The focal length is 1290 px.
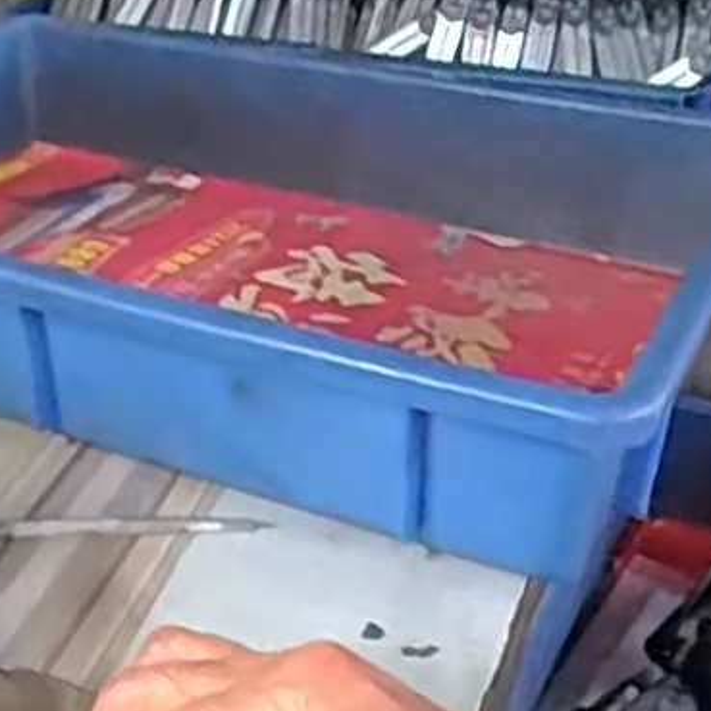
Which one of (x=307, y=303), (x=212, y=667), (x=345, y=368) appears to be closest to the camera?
(x=212, y=667)

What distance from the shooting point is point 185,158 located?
28.97 inches

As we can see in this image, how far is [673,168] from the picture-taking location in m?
0.613

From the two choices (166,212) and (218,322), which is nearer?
(218,322)

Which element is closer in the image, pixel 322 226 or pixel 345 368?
pixel 345 368

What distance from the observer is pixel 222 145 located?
0.721 m

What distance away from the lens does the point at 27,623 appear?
1.310 ft

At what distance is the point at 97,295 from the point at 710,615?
330mm

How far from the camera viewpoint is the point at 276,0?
0.780 metres

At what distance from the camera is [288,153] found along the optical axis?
708 mm

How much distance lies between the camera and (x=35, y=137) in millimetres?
754

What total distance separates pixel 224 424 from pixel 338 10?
1.281 feet

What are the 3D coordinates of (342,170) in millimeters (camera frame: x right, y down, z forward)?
(-8, -99, 704)

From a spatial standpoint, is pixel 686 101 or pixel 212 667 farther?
pixel 686 101

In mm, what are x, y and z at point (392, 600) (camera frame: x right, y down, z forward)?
(12, 79, 413)

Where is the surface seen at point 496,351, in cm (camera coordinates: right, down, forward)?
(6.0, -0.1, 56.2)

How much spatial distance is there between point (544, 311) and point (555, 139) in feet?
0.289

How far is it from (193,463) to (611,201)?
28.0 centimetres

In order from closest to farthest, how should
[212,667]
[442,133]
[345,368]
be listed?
1. [212,667]
2. [345,368]
3. [442,133]

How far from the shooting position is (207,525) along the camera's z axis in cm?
44.3

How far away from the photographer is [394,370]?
0.391 meters

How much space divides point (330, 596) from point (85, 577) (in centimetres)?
8.2

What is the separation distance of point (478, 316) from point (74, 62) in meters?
0.296
